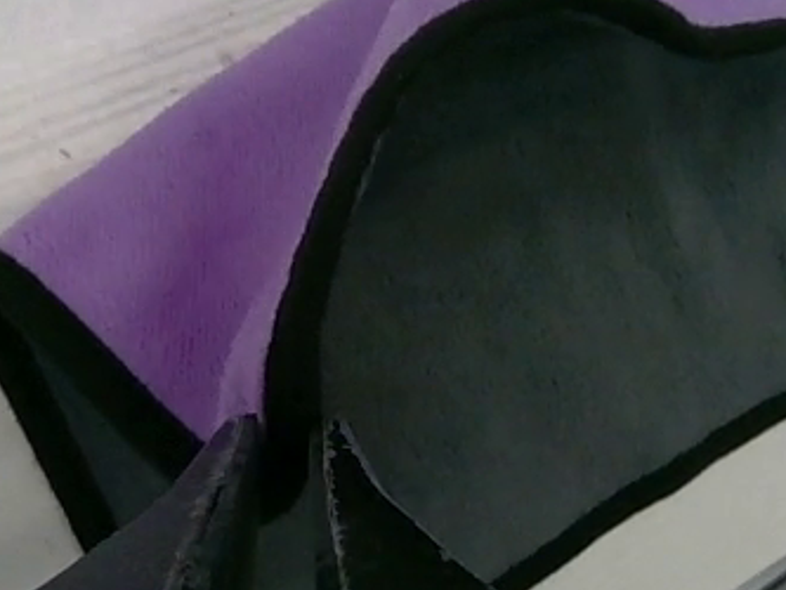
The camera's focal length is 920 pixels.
The purple towel seen at [662, 312] sits 28.9 centimetres from the camera.
Relative to the end effector, the purple towel seen at [662, 312] falls on the right.
